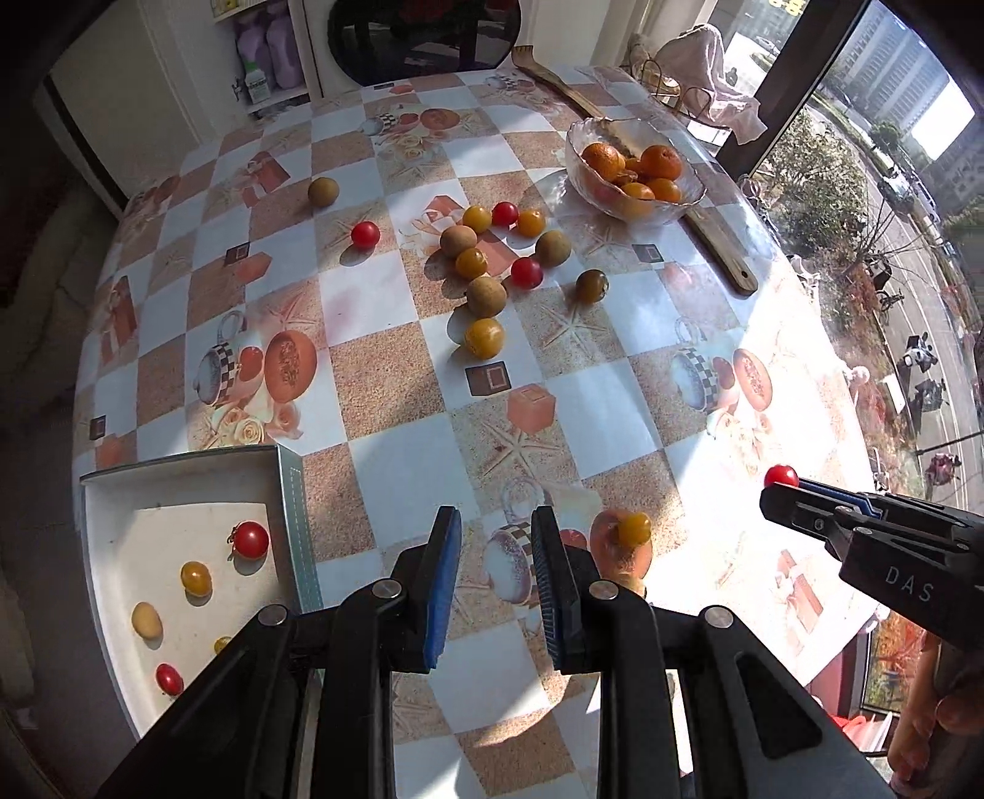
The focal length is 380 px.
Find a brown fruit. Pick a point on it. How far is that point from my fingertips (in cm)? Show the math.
Where the fingertips would meet: at (494, 518), depth ≈ 13.1 cm
Brown fruit: at (486, 298), depth ≈ 22.9 cm
Forward = object depth - fingertip depth = 22.9 - 13.1 = 9.8 cm
Right of the fingertips ≈ -0.5 cm
Down from the fingertips ≈ -11.0 cm
Distance = √(forward² + right² + down²) = √(9.8² + (-0.5)² + (-11.0)²) = 14.7 cm
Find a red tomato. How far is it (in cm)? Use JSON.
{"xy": [777, 472], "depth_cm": 14.6}
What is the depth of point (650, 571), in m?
0.213
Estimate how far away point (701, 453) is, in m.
0.235
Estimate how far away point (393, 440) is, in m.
0.221
